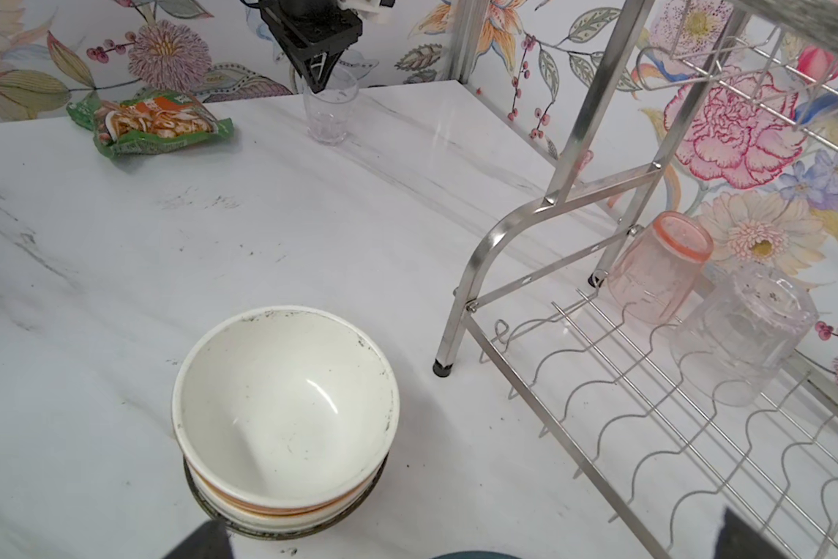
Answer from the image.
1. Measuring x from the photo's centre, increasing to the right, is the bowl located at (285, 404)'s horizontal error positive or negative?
negative
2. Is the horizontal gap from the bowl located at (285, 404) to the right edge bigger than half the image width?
yes
